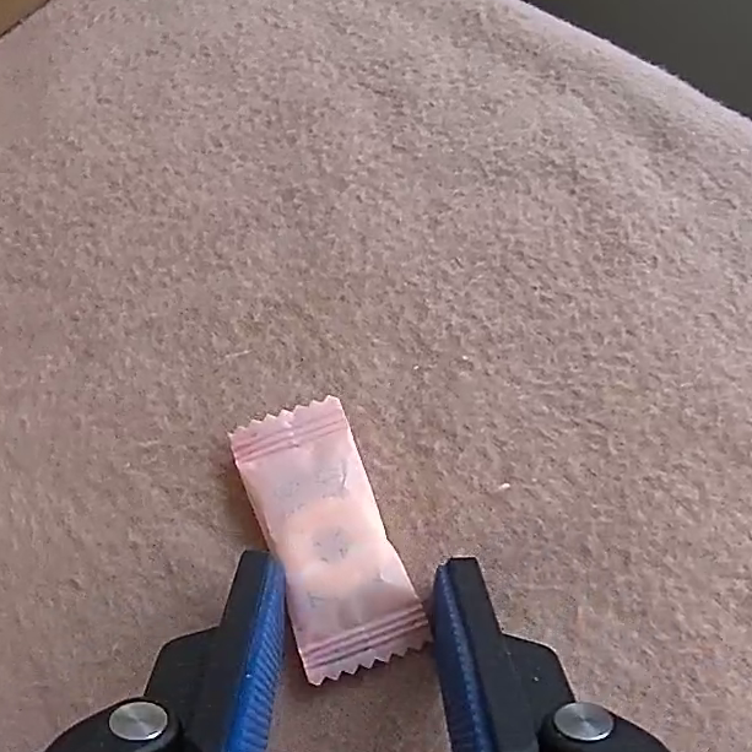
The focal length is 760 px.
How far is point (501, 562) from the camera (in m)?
0.127
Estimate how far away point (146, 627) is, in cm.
12.9
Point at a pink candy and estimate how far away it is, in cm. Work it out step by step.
Location: (328, 533)
Opposite edges: (288, 410), (372, 665)
Apparent span = √((372 − 288)² + (665 − 410)²) = 268 px
True span ≈ 4.9 cm
Depth = focal length × true span ÷ apparent span = 760 × 4.9 ÷ 268 = 13.9 cm
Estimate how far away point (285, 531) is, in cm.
13.0
